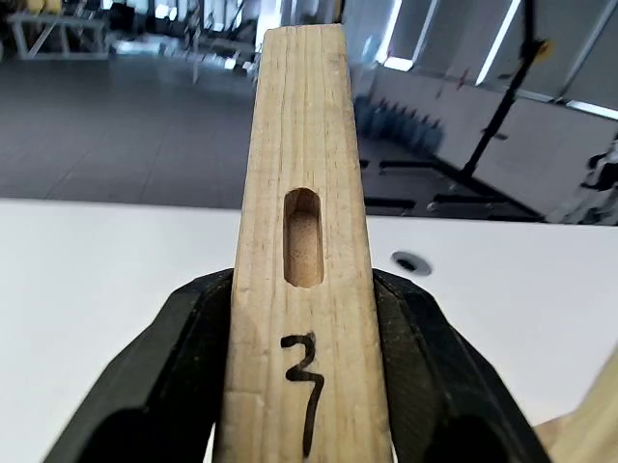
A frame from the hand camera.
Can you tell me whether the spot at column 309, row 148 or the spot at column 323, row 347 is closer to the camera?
the spot at column 323, row 347
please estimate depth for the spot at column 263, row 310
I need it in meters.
about 0.076 m
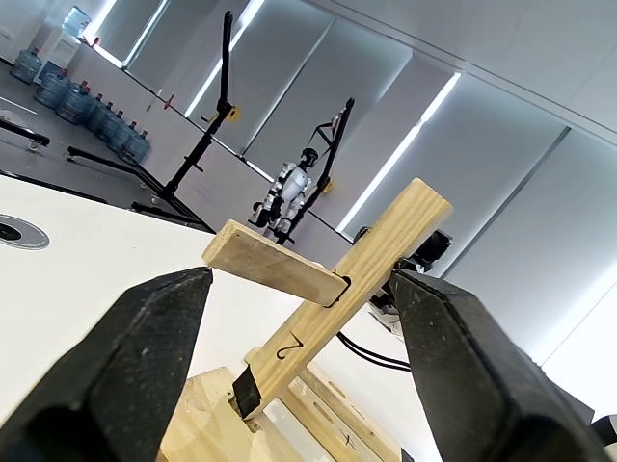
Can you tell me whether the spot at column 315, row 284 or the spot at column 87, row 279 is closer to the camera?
the spot at column 315, row 284
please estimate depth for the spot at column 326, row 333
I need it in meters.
about 0.197 m
